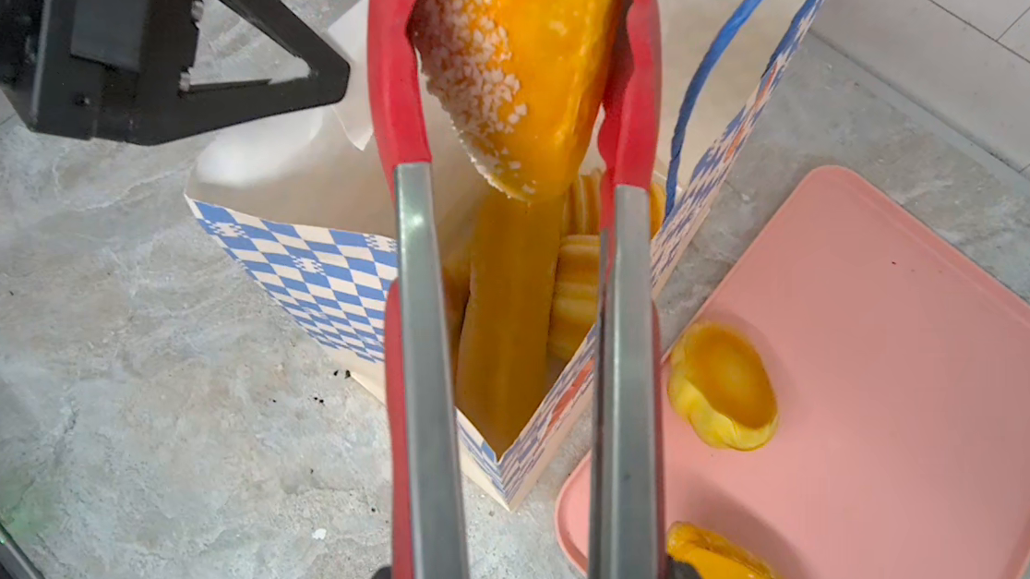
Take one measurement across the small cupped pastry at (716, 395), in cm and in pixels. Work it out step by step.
True size ~ 7.1 cm
Edge pixels: (688, 422), (760, 354)
Size in pixels = sqrt((760 - 688)**2 + (422 - 354)**2) = 99 px
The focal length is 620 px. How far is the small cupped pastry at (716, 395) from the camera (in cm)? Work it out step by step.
Distance = focal length * true size / size in pixels = 620 * 7.1 / 99 = 44.5 cm
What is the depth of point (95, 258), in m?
0.49
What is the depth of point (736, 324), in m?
0.49
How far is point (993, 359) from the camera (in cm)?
48.8
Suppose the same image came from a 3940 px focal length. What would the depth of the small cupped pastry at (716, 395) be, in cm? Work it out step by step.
Distance = focal length * true size / size in pixels = 3940 * 7.1 / 99 = 282.6 cm
